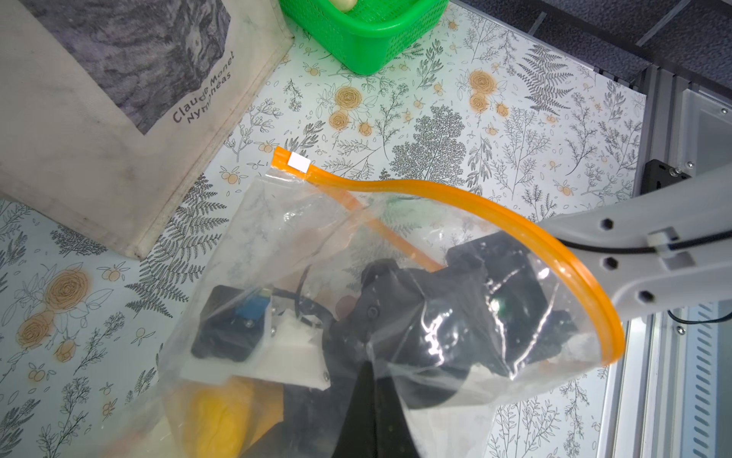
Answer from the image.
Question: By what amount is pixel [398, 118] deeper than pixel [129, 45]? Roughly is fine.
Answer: Compared with pixel [129, 45], pixel [398, 118] is farther from the lens by 192 millimeters.

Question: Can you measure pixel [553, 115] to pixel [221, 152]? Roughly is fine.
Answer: Measured point to point, pixel [553, 115] and pixel [221, 152] are 500 millimeters apart.

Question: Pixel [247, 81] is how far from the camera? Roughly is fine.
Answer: The distance between the lens and pixel [247, 81] is 343 millimeters.

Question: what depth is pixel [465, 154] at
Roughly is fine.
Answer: The distance between the camera and pixel [465, 154] comes out to 375 millimeters.

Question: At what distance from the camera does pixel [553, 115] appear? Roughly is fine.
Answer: The z-distance from the camera to pixel [553, 115] is 414 millimeters.

